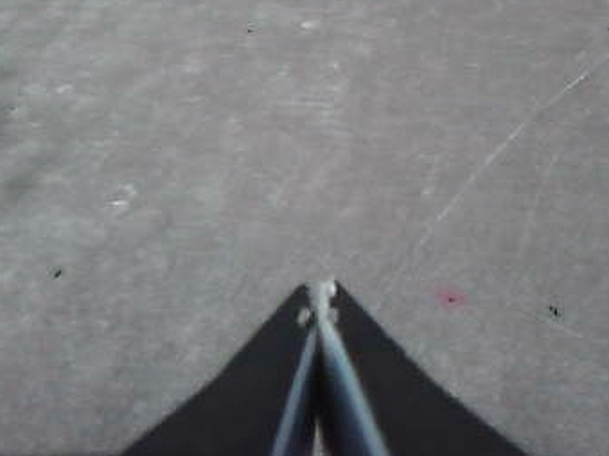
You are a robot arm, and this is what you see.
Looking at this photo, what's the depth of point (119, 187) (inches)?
15.0 in
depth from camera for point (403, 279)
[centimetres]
31.8 cm
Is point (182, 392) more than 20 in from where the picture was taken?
no
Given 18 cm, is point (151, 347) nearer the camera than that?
no
